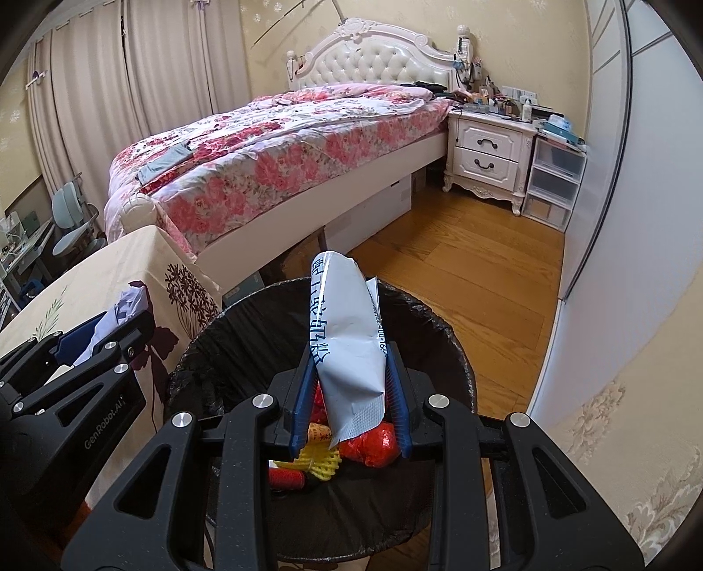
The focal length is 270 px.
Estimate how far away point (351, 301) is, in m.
0.124
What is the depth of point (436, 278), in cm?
108.2
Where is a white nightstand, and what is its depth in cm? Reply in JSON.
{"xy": [489, 151], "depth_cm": 128.4}
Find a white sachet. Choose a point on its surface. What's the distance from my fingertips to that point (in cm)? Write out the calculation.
Where the fingertips would meet: pixel (355, 358), depth ≈ 12.9 cm
White sachet: pixel (347, 340), depth ≈ 11.2 cm
Ahead = object depth - fingertip depth = 11.2 - 12.9 = -1.7 cm
Right of the fingertips ≈ -0.3 cm
Down from the fingertips ≈ -1.3 cm
Distance = sqrt(ahead^2 + right^2 + down^2) = sqrt((-1.7)^2 + (-0.3)^2 + (-1.3)^2) = 2.2 cm
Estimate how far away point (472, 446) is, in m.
0.054
